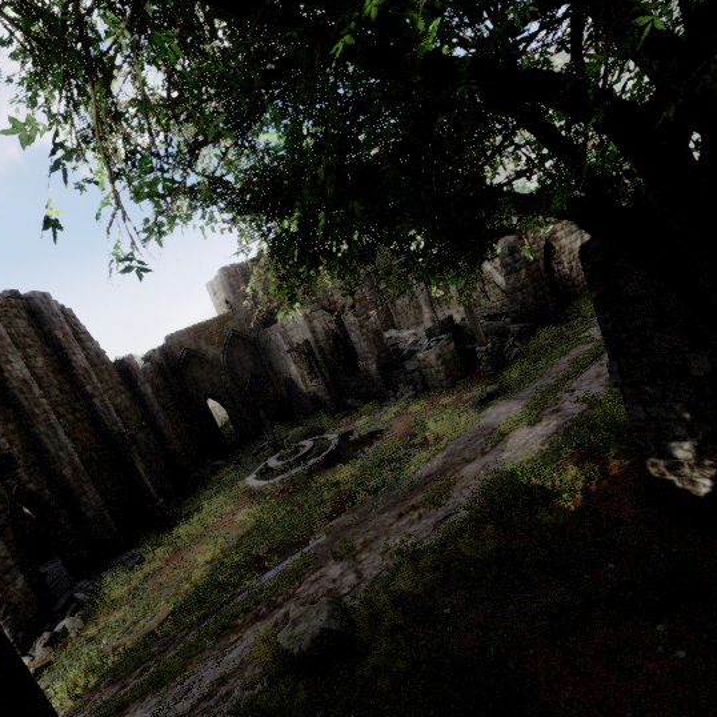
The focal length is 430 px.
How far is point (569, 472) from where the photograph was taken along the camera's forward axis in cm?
911

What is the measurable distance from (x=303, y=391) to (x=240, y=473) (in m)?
10.8

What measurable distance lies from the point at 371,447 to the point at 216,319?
2203cm

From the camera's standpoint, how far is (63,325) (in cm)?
2079

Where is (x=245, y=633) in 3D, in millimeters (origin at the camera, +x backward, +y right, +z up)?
(-8583, -2350, -5758)

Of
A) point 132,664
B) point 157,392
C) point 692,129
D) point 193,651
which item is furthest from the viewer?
point 157,392

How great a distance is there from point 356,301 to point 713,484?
17636mm

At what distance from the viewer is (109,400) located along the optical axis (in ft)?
74.0

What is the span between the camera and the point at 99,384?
70.7ft

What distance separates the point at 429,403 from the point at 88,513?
14.8 metres

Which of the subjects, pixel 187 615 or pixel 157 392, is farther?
pixel 157 392

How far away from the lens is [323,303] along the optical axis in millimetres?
27995

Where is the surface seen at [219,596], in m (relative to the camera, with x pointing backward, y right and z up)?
(-10.50, -3.55, -6.07)

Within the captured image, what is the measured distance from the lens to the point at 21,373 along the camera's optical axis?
1679cm

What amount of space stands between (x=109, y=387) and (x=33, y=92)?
79.2 ft

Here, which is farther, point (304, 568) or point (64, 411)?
point (64, 411)

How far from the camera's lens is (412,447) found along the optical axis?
14.5 metres

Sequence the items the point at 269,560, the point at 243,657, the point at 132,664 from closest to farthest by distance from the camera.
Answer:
the point at 243,657, the point at 132,664, the point at 269,560

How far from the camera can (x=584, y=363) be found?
1478cm

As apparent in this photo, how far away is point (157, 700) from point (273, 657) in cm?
257

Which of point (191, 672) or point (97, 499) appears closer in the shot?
point (191, 672)

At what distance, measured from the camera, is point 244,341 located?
1378 inches

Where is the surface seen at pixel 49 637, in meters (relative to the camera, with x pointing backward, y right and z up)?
(-11.72, -8.92, -8.09)
